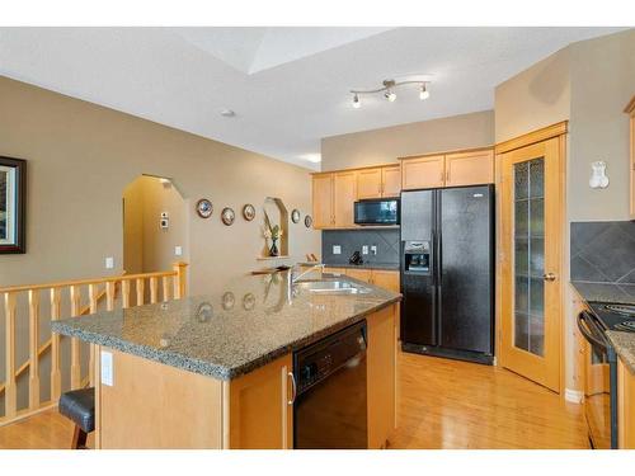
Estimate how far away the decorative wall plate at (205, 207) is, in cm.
505.9
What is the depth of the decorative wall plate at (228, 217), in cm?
543.0
